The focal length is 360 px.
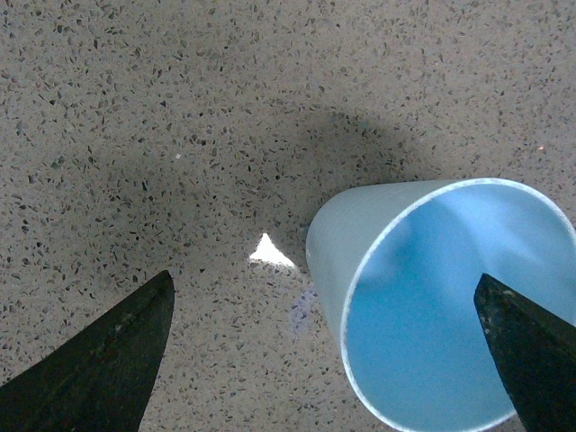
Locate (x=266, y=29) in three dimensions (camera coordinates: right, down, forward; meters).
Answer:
(-0.009, -0.081, 0.151)

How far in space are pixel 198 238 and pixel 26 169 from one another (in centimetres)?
7.2

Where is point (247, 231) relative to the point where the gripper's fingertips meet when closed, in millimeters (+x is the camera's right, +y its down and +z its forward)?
(-29, -14, 62)

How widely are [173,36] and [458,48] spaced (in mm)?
131

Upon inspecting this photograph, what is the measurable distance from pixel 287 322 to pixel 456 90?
140mm

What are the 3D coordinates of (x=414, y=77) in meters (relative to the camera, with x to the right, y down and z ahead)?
(0.060, -0.068, 0.168)

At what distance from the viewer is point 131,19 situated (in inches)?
5.50

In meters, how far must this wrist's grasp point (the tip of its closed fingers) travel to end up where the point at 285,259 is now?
0.070

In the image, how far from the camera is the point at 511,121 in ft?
0.602

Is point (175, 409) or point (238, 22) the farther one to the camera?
point (175, 409)

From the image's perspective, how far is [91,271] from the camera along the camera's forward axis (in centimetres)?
15.3

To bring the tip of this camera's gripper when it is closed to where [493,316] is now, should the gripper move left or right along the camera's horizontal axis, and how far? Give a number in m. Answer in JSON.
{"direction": "right", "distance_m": 0.044}

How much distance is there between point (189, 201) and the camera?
15.6 centimetres

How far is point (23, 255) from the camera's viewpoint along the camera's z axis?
0.146 metres

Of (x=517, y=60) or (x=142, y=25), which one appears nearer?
(x=142, y=25)

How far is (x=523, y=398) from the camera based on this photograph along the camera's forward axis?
8.3 cm

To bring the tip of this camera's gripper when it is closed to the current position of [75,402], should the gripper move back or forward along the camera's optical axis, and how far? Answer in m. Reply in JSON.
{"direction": "back", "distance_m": 0.040}

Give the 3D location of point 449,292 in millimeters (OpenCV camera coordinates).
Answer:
(69, 30, 152)

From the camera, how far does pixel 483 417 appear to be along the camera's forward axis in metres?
0.110

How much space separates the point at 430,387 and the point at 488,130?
131 millimetres

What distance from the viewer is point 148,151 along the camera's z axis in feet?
0.489

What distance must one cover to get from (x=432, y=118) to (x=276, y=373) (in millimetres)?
148

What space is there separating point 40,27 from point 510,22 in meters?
0.207

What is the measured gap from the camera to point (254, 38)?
150mm
